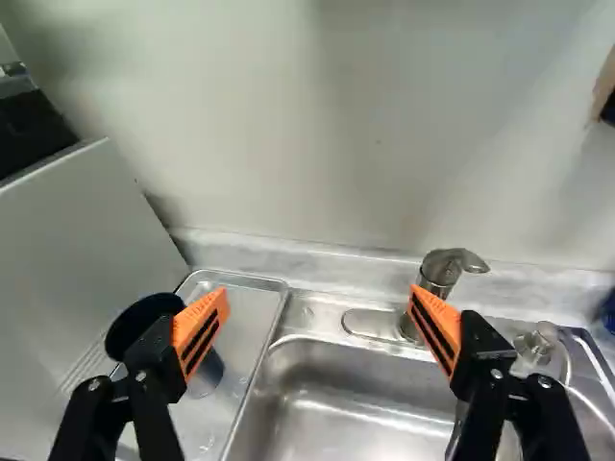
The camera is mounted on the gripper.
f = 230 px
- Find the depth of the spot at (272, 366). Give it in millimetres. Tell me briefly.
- From where the picture was taken, the spot at (272, 366) is about 424 millimetres away.
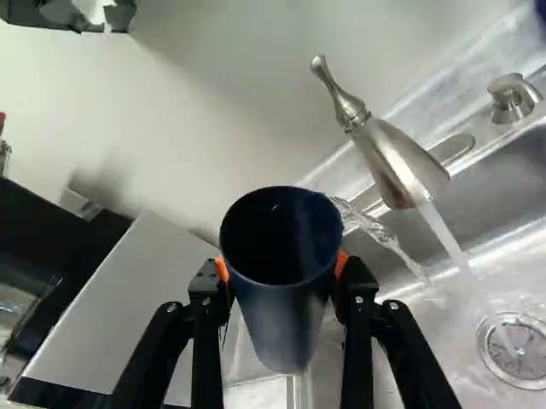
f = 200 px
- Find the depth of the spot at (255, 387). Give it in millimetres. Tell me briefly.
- From where the picture was taken, the spot at (255, 387) is about 368 millimetres away.
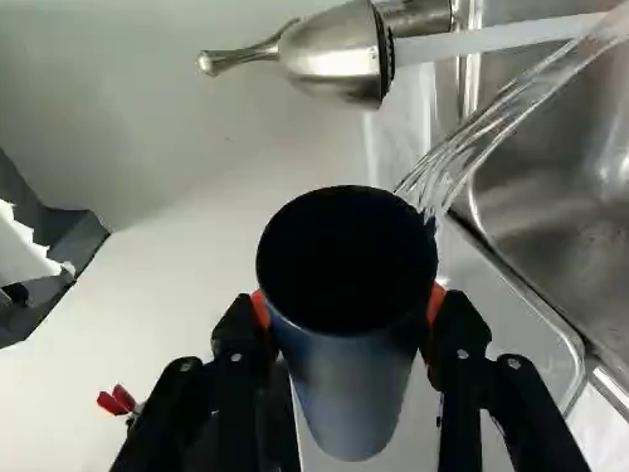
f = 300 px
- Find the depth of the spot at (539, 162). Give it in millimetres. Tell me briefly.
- From where the picture was taken, the spot at (539, 162) is about 362 millimetres away.
